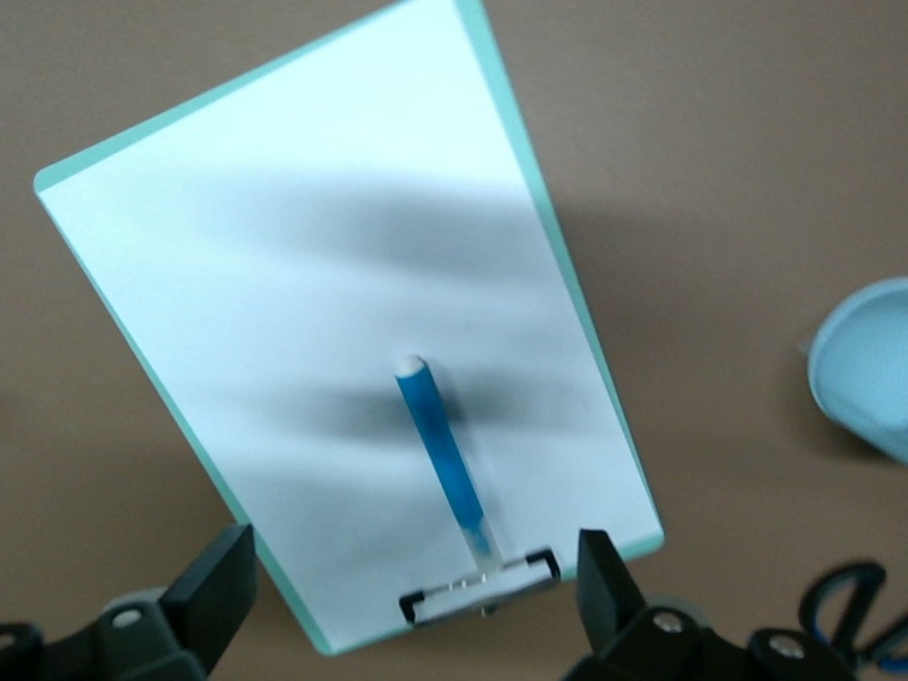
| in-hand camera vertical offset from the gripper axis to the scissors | down 0.09 metres |
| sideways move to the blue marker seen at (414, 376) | left 0.01 metres |
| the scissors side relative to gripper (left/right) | right |
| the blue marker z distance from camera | 0.27 metres |
